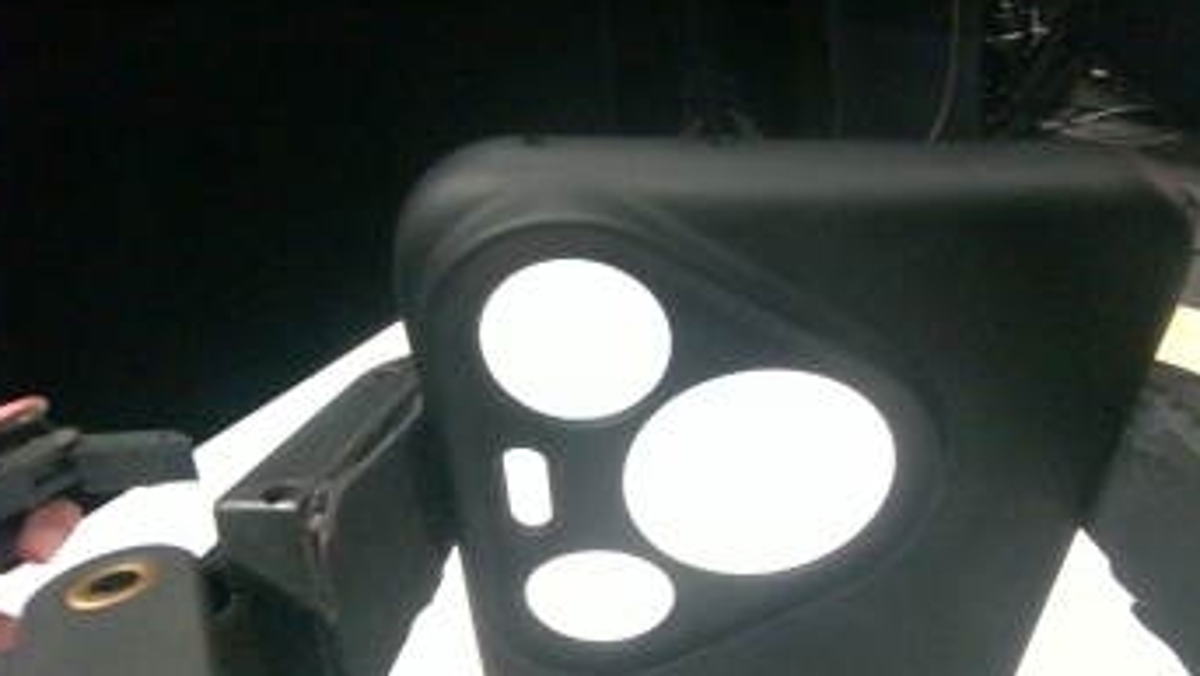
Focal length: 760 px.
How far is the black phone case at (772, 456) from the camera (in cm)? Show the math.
Real size ≈ 7.0 cm
Endpoints: (446, 452), (1104, 461)
Size in pixels = √((1104 − 446)² + (461 − 452)²) = 658 px
Depth = focal length × real size ÷ size in pixels = 760 × 7.0 ÷ 658 = 8.1 cm
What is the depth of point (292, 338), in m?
1.033
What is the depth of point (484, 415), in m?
0.076
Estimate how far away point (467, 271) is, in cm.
6.8
